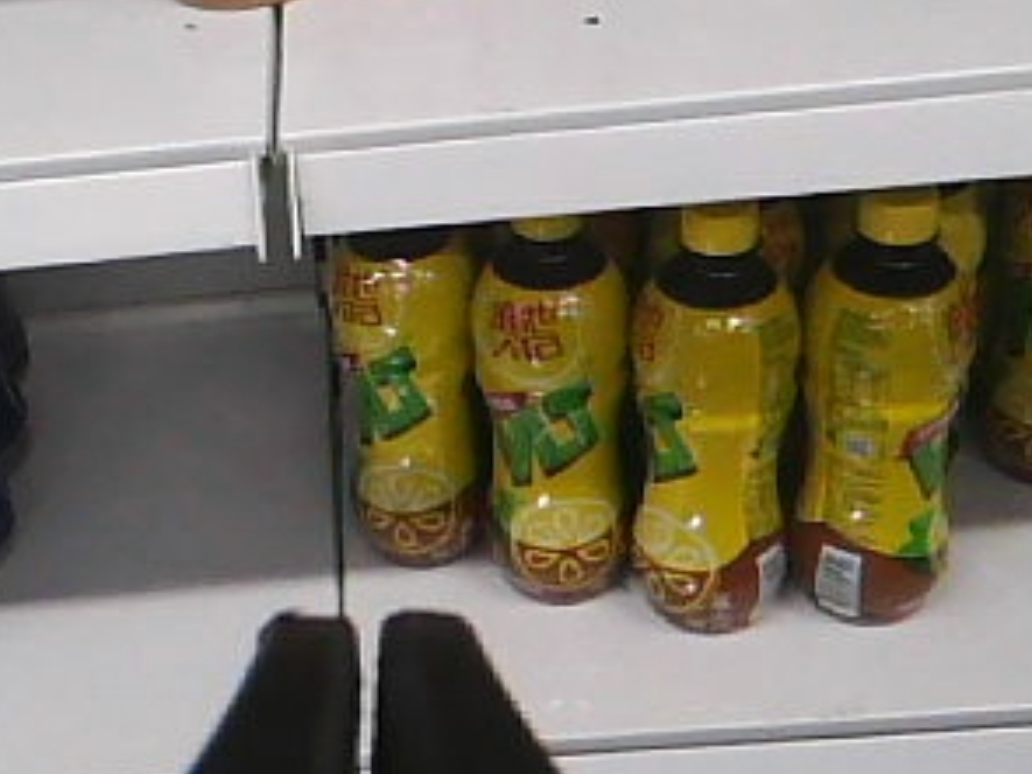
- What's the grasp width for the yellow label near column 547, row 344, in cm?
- 5.4 cm
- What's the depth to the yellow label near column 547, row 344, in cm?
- 70.8 cm
